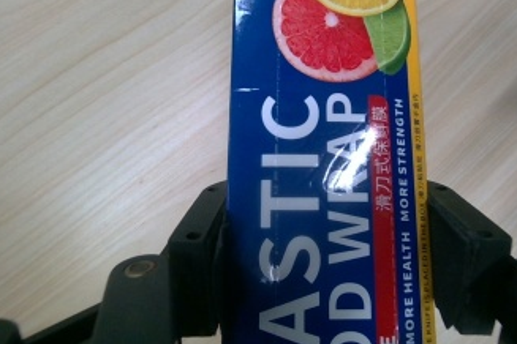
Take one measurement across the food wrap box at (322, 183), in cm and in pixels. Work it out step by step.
True span ~ 5.1 cm
Edge pixels: (228, 183), (426, 183)
Span in pixels = 426 - 228 = 198 px
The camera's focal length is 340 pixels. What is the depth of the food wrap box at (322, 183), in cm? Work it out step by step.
Distance = focal length * true span / span in pixels = 340 * 5.1 / 198 = 8.8 cm
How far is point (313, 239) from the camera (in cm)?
8.6
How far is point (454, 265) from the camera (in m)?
0.08
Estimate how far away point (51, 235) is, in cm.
21.1
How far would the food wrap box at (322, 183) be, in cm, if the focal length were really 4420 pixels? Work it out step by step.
Distance = focal length * true span / span in pixels = 4420 * 5.1 / 198 = 113.8 cm
